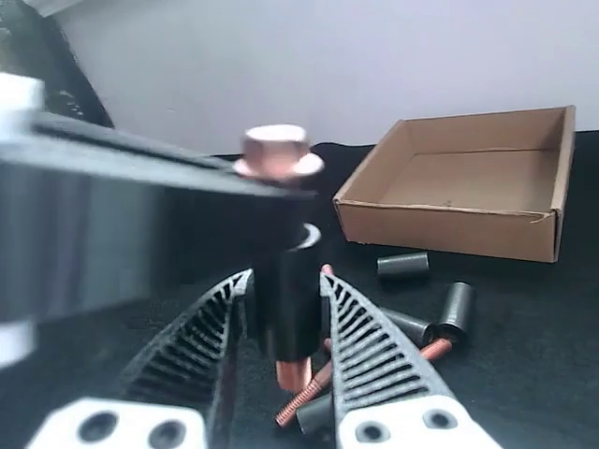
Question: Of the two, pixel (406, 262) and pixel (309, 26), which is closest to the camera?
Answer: Pixel (406, 262).

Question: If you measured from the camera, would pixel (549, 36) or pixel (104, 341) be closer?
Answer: Pixel (104, 341).

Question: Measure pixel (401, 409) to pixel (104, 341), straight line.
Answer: 364 mm.

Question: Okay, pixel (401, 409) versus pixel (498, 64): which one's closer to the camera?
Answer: Pixel (401, 409).

